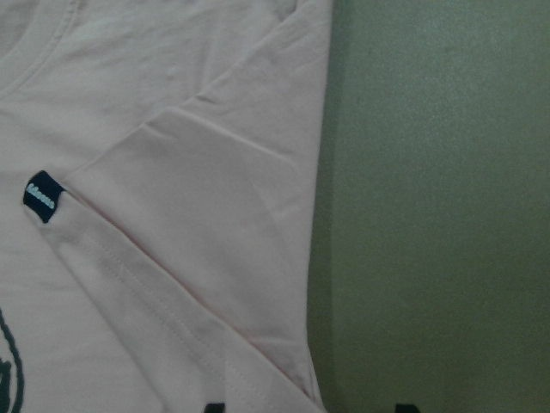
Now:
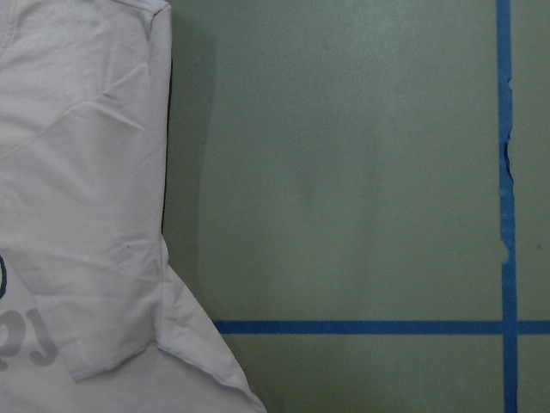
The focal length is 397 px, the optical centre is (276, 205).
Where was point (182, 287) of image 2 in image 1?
out of view
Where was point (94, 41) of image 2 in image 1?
[186, 26]
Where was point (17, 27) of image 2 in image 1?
[78, 10]
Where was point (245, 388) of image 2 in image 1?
out of view
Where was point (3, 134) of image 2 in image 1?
[45, 162]
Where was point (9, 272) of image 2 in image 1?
[33, 379]
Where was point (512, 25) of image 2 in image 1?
out of view
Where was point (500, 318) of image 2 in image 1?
out of view
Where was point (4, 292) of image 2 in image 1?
[23, 412]
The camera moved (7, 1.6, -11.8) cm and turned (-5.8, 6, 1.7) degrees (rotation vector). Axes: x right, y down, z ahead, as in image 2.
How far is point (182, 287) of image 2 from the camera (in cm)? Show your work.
In image 1: out of view, so can't triangulate
Depth by eye ~ 28.8 cm
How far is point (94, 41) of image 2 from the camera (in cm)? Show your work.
In image 1: (186, 26)
Lens distortion: small
Corrected for the turn = (186, 26) rotated by (5.8, -6, -1.7) degrees = (128, -28)
Parallax in y = -28 - 41 = -69 px
Pixels from centre = -28 - 205 = -233 px
Depth = (focal length * move down - pixels from centre * move ahead) / parallax = (397 * 1.6 - (-233) * (-11.8)) / (-69) = (635.2 - 2749.4) / (-69) = -2114.2 / (-69) = 30.6 cm
